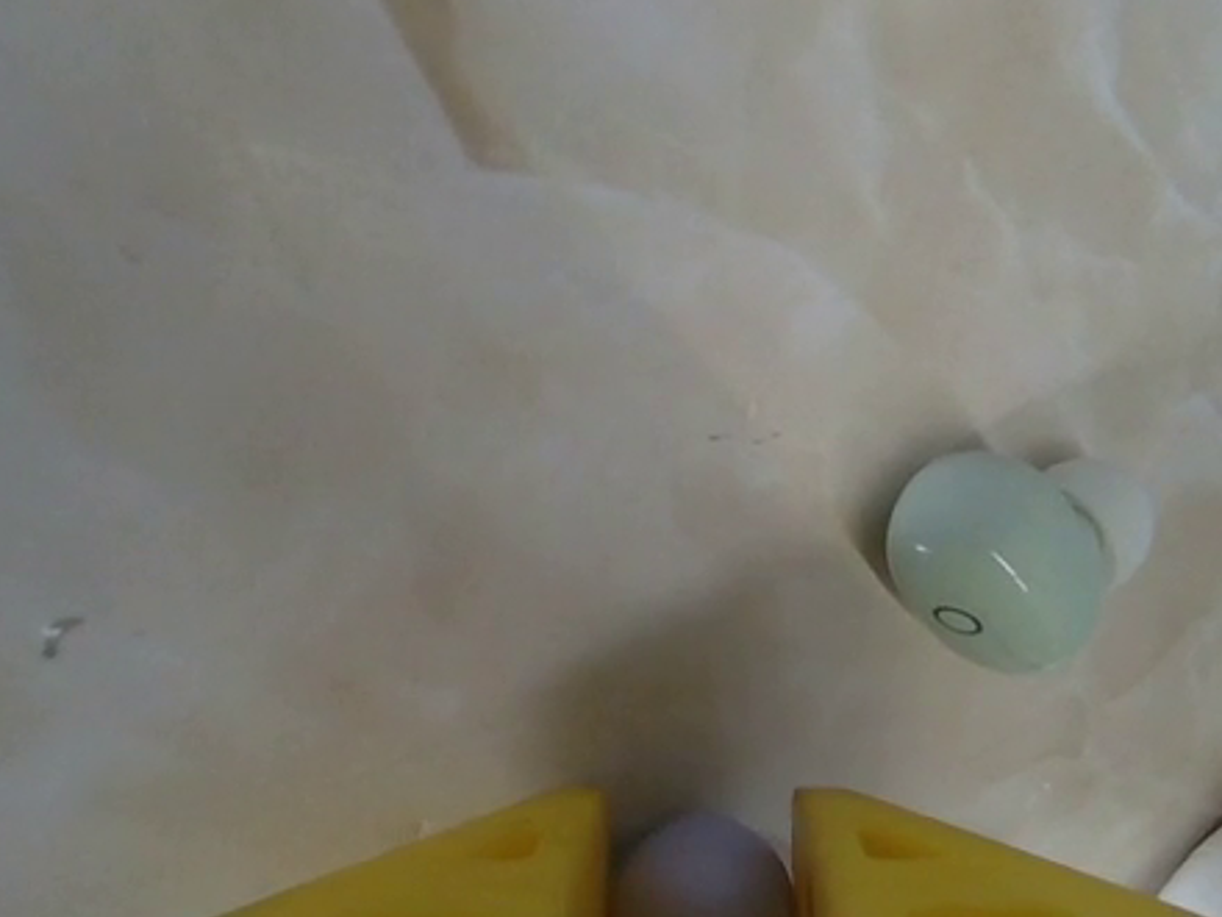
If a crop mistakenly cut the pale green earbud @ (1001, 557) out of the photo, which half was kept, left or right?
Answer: Left.
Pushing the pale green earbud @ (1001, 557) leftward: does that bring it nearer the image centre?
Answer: Yes.
